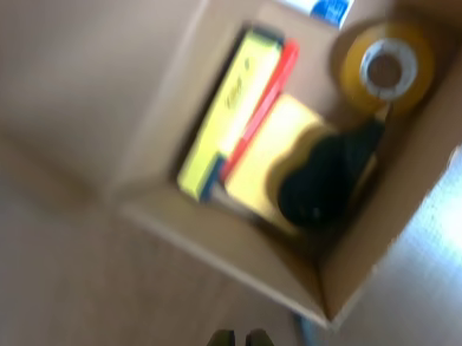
If the image were cropped to keep only x < width / 2, would the tape roll seen at (388, 66) be cut out?
Yes.

Would a hand coming straight in from the left edge of the frame pass the yellow highlighter seen at (259, 52)'s horizontal position before reaching the tape roll seen at (388, 66)'s?
Yes.

